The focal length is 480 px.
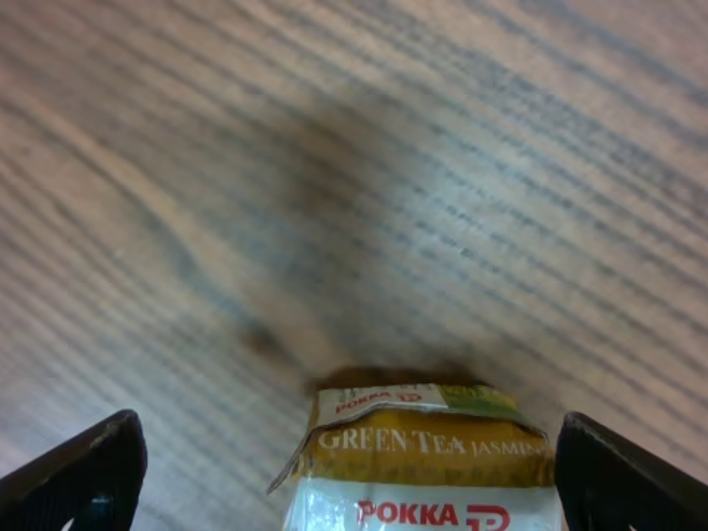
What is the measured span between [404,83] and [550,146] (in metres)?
0.042

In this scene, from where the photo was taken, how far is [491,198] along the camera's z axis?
0.127 m

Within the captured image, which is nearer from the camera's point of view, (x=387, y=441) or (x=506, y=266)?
(x=387, y=441)

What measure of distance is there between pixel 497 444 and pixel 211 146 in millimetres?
98

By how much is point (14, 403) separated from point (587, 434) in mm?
143

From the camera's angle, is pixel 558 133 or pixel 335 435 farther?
pixel 558 133

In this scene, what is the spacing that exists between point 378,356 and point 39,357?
93 millimetres

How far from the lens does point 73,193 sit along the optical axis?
0.124 meters

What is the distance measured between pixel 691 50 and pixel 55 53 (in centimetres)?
16.5

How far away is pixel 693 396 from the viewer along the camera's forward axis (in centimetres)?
13.4

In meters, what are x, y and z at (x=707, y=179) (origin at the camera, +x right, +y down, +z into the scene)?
(0.094, -0.023, 0.128)

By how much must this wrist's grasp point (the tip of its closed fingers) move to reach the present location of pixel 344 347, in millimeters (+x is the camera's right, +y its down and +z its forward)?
(-1, -12, 35)

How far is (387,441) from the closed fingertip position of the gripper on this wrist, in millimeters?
9

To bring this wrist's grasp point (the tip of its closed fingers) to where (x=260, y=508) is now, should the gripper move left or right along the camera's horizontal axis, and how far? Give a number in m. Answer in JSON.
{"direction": "left", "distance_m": 0.025}

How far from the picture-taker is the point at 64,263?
126 mm

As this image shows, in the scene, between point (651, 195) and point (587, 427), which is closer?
point (587, 427)

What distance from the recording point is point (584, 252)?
129mm

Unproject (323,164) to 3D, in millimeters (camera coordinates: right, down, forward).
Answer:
(-8, -26, 125)

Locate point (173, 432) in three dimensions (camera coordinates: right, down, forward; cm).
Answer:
(-5.0, 4.6, 13.2)

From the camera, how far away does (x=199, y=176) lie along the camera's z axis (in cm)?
12.5

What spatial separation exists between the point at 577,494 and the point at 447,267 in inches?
2.38

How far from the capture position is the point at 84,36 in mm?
120

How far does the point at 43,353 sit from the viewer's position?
0.129 meters

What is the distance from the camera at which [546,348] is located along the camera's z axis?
13.2 centimetres

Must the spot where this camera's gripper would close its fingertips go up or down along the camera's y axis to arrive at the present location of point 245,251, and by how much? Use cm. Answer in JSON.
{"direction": "up", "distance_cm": 3.8}
